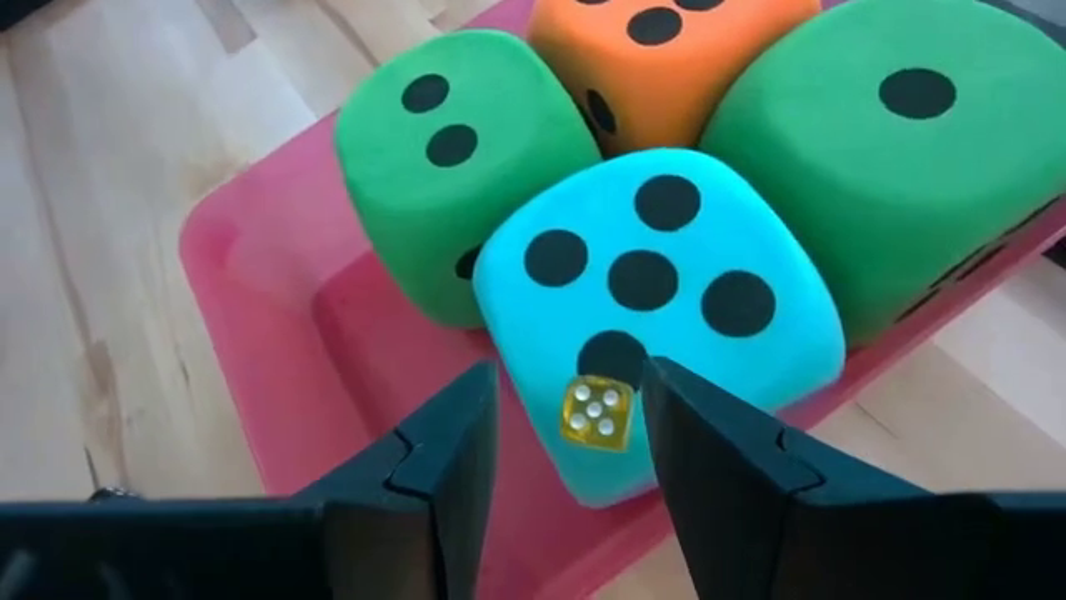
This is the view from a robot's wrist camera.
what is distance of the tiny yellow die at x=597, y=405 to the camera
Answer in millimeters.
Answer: 122 millimeters
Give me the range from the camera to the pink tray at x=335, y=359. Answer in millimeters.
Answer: 241 millimeters
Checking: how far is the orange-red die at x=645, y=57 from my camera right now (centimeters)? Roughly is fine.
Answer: 16 centimeters
